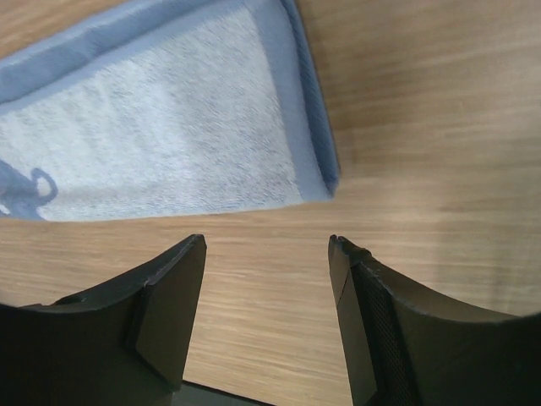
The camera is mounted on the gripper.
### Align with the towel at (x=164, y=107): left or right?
left

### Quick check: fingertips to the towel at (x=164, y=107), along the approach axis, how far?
roughly 3.9 in

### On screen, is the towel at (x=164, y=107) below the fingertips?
no

